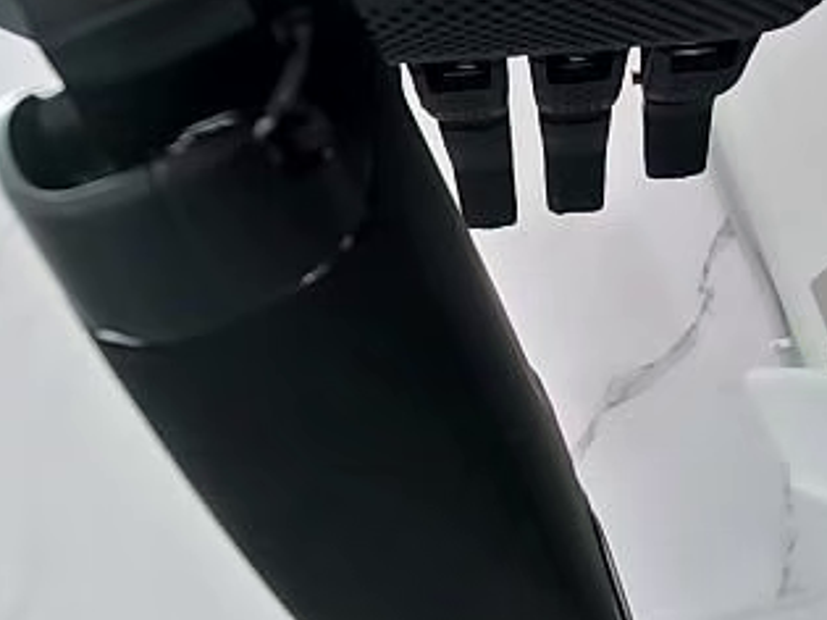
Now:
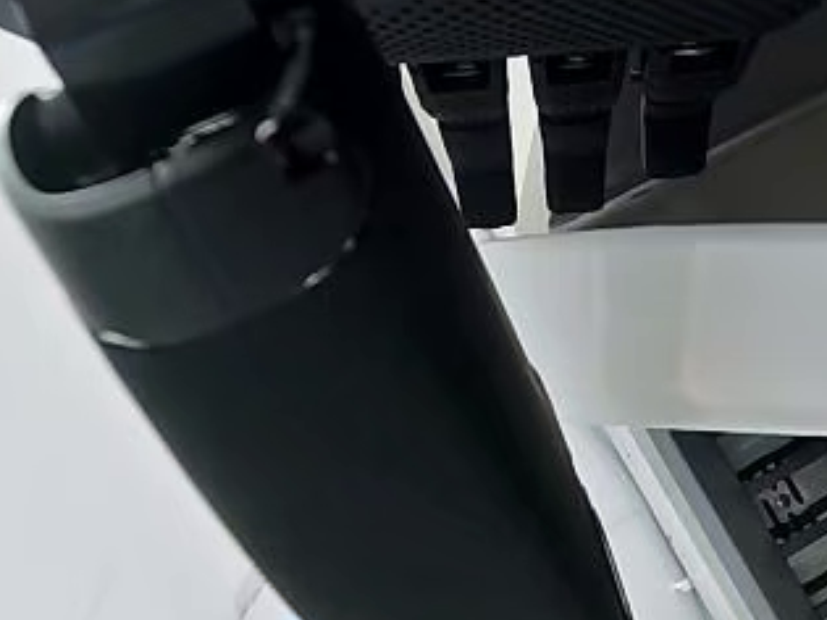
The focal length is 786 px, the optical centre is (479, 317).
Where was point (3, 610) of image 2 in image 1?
hidden
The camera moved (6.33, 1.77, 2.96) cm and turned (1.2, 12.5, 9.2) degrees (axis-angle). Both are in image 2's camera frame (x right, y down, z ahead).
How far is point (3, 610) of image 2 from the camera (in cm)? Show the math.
In image 1: hidden, so can't triangulate
Depth ≈ 46.1 cm
